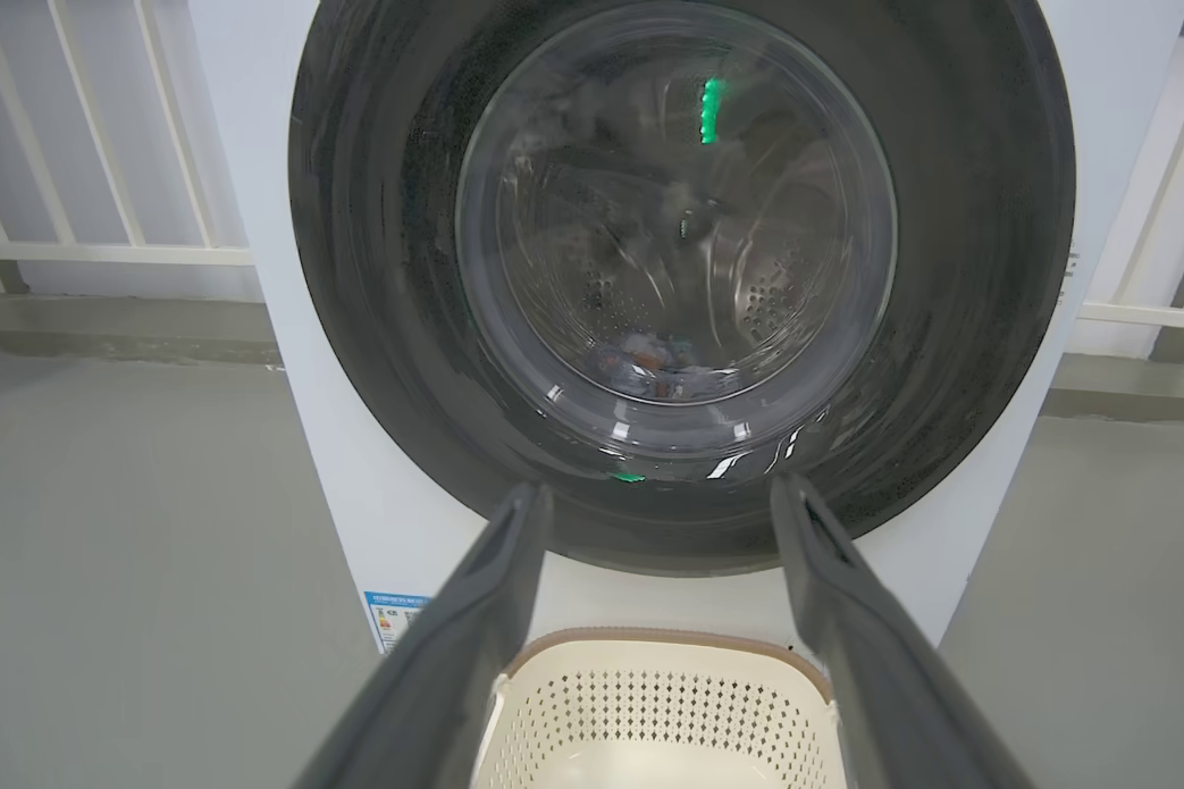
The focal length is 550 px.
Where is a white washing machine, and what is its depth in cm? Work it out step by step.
Position in the image: (676, 228)
Endpoints: (274, 324), (1069, 324)
Size in the image = 1069 - 274 = 795 px
True size: about 54.7 cm
Depth = focal length * true size / size in the image = 550 * 54.7 / 795 = 37.8 cm
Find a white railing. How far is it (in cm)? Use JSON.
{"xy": [217, 253], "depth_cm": 100.2}
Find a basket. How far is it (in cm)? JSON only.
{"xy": [656, 722], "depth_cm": 51.8}
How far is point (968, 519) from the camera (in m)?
0.454
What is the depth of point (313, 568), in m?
0.699
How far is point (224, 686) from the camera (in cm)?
55.3
